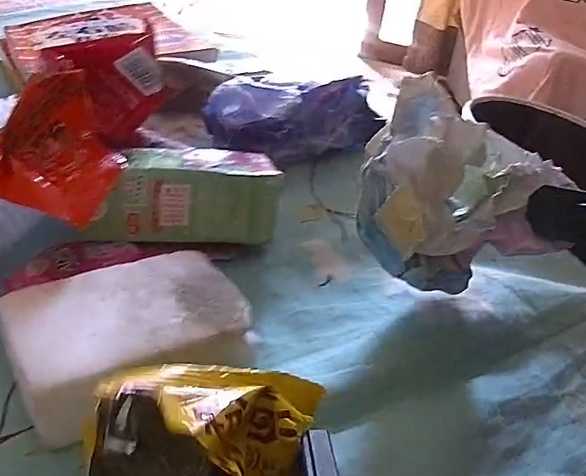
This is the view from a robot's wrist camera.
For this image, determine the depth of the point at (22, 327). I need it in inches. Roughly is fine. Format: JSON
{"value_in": 6}
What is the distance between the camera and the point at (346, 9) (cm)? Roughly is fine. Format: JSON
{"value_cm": 290}
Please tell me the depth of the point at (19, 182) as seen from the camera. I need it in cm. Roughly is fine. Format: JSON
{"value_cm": 18}
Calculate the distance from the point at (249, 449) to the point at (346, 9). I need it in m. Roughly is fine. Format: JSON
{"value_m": 3.15}
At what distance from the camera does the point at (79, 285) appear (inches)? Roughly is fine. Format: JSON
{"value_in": 7}
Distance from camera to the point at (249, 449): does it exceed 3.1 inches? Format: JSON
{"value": true}
